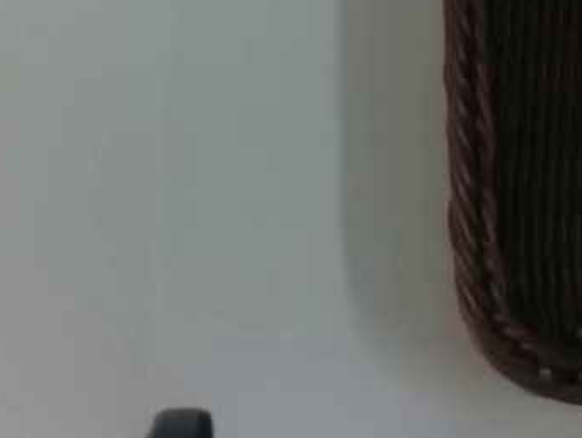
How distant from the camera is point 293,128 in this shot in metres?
0.42

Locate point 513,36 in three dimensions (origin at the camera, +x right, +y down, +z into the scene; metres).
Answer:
(0.093, -0.077, 0.444)

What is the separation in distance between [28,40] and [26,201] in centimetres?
7.0

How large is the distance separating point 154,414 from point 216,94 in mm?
131

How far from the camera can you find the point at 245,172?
0.41 metres

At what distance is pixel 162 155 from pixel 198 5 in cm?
7.0

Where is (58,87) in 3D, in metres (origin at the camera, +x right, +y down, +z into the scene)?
(-0.093, -0.052, 0.412)

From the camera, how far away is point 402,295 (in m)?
0.41

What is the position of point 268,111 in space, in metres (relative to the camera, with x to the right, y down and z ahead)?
(-0.009, -0.044, 0.423)

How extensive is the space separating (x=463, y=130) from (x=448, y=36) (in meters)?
0.04

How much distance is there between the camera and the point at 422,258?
41.3 cm

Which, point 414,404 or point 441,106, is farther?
point 441,106

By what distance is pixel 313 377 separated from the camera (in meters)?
0.39

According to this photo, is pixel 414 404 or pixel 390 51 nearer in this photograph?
pixel 414 404

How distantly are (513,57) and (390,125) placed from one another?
0.06 metres

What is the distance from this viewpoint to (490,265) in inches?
13.42

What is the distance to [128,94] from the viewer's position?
0.42 metres

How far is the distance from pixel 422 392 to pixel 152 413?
10.1 centimetres

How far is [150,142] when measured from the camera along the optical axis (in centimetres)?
41.0

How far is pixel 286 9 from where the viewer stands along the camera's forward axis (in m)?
0.44

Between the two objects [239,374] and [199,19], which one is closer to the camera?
[239,374]
